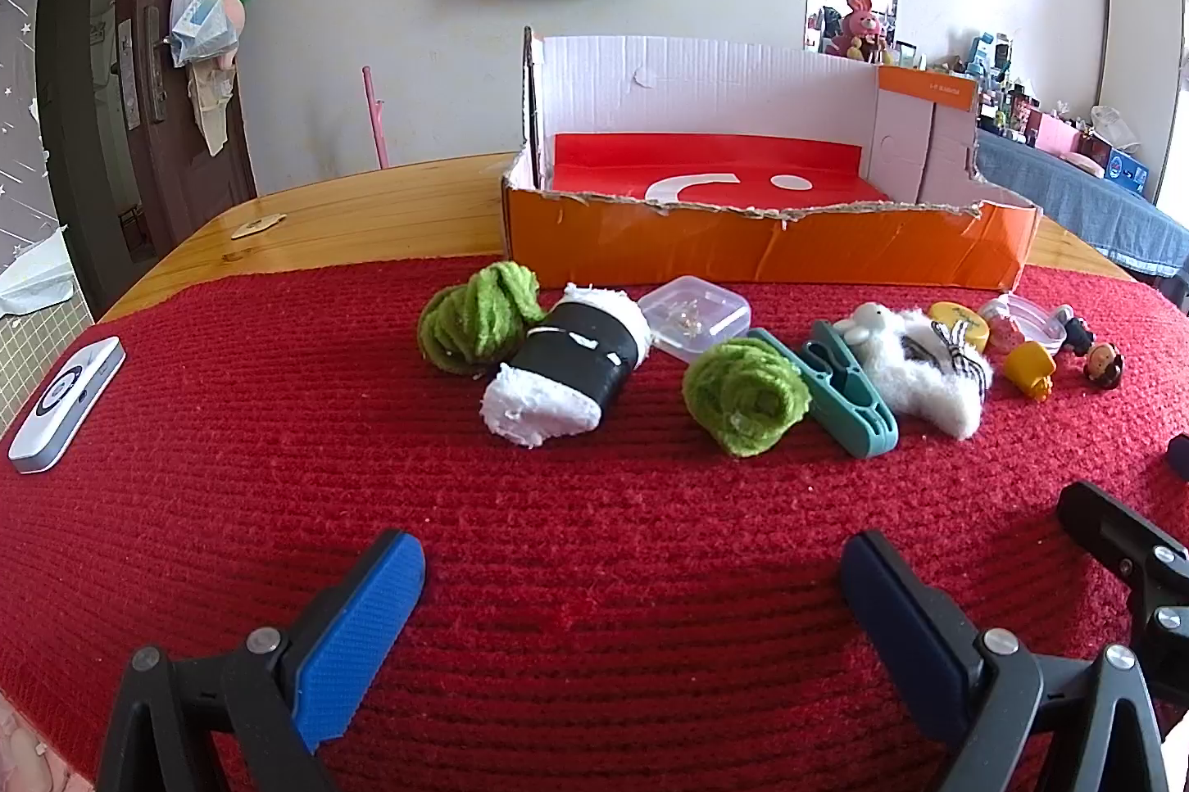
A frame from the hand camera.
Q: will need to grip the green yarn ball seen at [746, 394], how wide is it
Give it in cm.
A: 2.8 cm
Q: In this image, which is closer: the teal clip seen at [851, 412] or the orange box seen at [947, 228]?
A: Going with the teal clip.
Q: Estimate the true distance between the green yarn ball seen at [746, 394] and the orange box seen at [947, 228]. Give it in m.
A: Just about 0.146 m.
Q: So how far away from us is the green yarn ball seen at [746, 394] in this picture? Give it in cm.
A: Its depth is about 12.5 cm.
